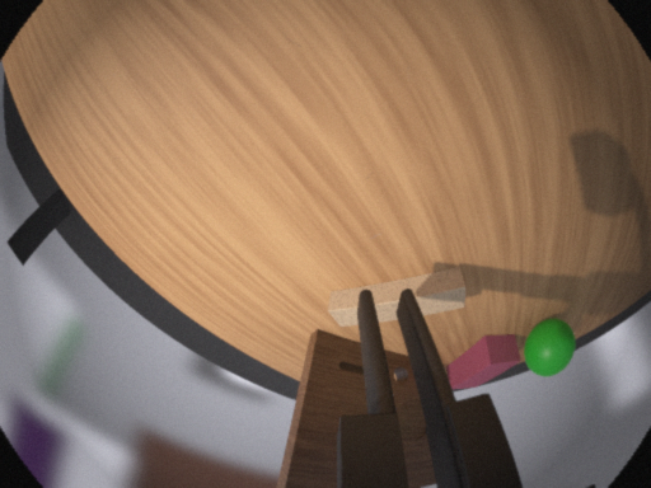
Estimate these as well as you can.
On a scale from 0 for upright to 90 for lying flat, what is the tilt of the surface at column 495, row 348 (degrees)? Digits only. 0
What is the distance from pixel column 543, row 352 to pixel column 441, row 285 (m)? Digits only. 0.164
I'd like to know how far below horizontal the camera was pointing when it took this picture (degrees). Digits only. 47
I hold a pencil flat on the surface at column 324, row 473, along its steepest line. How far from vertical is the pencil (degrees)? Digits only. 0
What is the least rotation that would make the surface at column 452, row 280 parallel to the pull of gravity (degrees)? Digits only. 0
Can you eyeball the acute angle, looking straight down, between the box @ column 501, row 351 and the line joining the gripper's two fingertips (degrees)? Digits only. 88
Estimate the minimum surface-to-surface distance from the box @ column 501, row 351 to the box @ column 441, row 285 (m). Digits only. 0.109
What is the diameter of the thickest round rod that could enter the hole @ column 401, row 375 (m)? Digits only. 0.022
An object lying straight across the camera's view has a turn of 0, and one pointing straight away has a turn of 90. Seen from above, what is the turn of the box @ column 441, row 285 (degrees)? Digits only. 25
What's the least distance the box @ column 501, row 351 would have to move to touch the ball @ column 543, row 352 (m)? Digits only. 0.006
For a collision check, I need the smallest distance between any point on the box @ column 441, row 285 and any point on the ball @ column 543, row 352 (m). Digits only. 0.132
